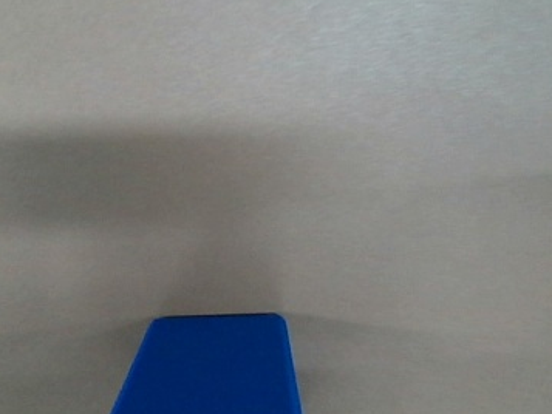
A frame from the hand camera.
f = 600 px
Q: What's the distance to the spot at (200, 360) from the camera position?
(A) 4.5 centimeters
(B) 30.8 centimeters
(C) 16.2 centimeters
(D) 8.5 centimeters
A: (C)
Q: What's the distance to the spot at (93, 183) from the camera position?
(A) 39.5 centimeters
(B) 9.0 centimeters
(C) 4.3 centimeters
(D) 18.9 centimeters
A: (D)
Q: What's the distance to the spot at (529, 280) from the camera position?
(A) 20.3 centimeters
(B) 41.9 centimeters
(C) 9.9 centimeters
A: (A)
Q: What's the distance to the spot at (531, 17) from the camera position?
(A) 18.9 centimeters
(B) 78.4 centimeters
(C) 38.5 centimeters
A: (A)
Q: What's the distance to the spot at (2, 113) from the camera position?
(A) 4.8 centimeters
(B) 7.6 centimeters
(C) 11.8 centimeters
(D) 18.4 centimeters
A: (D)
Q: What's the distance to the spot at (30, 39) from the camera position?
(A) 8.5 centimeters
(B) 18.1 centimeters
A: (B)
